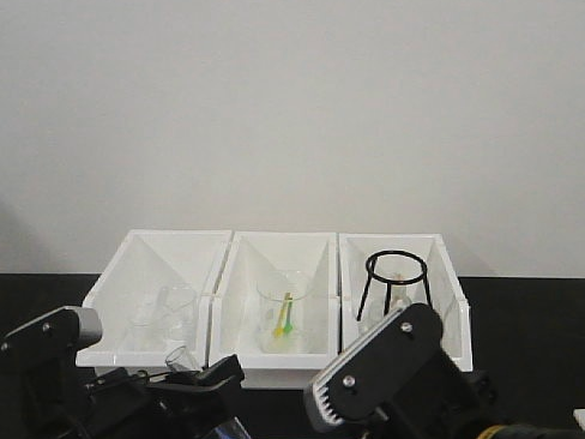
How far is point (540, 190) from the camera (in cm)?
92.8
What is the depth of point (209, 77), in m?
0.858
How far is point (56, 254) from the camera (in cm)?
98.9
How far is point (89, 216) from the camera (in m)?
0.961
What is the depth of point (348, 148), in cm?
90.3
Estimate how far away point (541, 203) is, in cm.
93.7
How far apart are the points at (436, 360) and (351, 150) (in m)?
0.637
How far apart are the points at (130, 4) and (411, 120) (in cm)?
43.4
